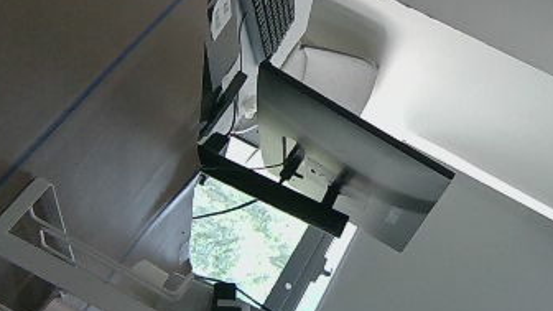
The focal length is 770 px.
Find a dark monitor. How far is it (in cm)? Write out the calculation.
Location: (353, 167)
Endpoints: (257, 112), (427, 212)
Apparent span = √((427 − 257)² + (212 − 112)²) = 197 px
Physical span ≈ 31.1 cm
Depth = focal length × physical span ÷ apparent span = 770 × 31.1 ÷ 197 = 121.6 cm
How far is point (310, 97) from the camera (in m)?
1.069
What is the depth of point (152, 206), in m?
1.026
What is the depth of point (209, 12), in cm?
99.4
